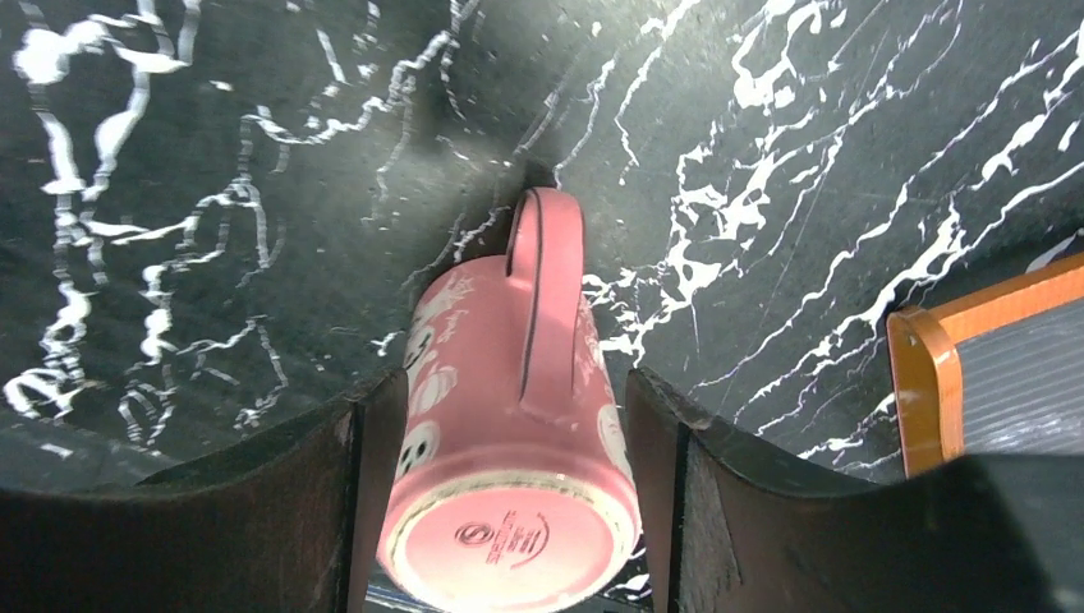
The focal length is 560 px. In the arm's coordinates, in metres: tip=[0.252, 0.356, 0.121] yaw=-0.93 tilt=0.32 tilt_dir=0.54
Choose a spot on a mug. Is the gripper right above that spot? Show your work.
Mug: at (511, 510)
Going straight down, the gripper lands at: (512, 254)
Offset right in the image: about -0.002 m
Offset up in the image: about -0.041 m
Image right, in the arm's axes = (cos(yaw), sin(yaw)) = (cos(-0.93), sin(-0.93)) = (0.598, -0.802)
Image up, in the arm's axes = (-sin(yaw), cos(yaw)) = (0.802, 0.598)
Move = offset right * image right + offset up * image up = -0.002 * (0.598, -0.802) + (-0.041) * (0.802, 0.598) = (-0.034, -0.023) m
New position = tip + move = (0.252, 0.356) + (-0.034, -0.023) = (0.218, 0.333) m
Distance to move = sqrt((-0.034)^2 + (-0.023)^2) = 0.041 m
Lined up (within 0.02 m)? 0.041 >= 0.02, so no
